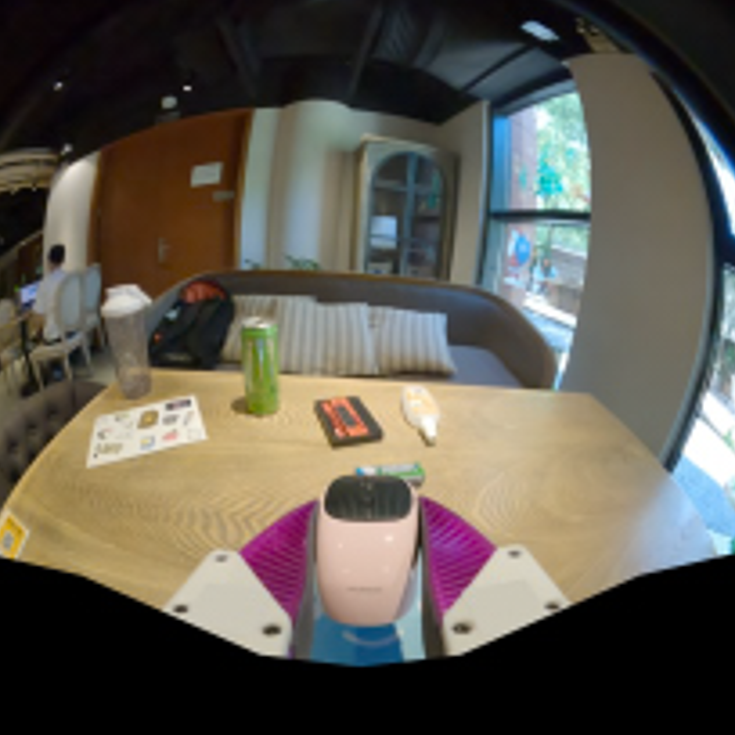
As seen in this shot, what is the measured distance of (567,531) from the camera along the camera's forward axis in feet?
0.96

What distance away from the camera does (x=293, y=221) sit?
2633 mm

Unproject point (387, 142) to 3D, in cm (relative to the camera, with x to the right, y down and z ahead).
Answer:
(17.5, -188.6, 212.7)

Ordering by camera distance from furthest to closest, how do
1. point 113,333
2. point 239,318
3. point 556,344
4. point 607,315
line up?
1. point 556,344
2. point 239,318
3. point 607,315
4. point 113,333

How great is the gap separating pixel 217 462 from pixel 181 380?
296mm

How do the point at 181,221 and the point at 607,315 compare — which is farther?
the point at 181,221

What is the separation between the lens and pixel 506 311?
4.641ft

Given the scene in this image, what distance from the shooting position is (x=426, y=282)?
1.54 metres

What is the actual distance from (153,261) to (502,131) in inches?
135.14

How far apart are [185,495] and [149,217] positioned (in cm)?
333.1

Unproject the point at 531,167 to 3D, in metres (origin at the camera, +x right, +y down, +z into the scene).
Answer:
(1.133, -1.393, 1.608)

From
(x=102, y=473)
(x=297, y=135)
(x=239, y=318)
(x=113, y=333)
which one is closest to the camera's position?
(x=102, y=473)

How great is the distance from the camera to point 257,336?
1.462 feet

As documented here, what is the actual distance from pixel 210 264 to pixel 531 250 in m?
2.79

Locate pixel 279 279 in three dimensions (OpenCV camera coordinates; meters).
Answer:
(-0.448, -0.455, 1.527)

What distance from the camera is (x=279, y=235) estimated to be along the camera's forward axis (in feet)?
8.72

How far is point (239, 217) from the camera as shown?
8.275 feet

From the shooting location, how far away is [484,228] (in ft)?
7.08

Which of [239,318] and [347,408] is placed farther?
[239,318]

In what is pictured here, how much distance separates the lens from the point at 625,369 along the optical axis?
93.4cm

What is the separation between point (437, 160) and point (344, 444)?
2.74m

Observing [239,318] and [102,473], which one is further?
[239,318]

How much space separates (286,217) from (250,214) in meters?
0.35
